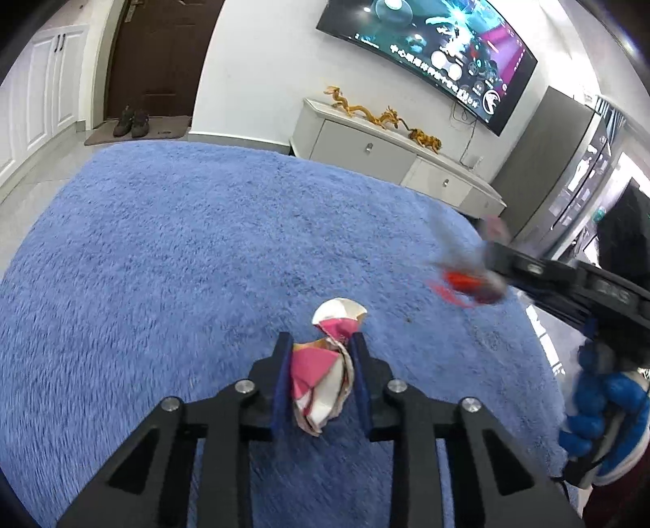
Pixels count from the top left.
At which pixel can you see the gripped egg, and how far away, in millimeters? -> I don't see the gripped egg anywhere in the frame.
Depth reading at the crumpled pink-and-white paper wrapper? Measure in millimeters. Roughly is fine. -> About 100 mm.
What's the range from the camera to point (296, 313)? Measure in millimeters. Roughly is fine. -> About 153 mm.
Find the blue shag rug and give the pixel. -> (183, 260)
Estimate depth: point (506, 312). Measure in millimeters. Roughly is fine. -> About 253 mm.
Give the pixel coordinates of a white TV cabinet. -> (366, 146)
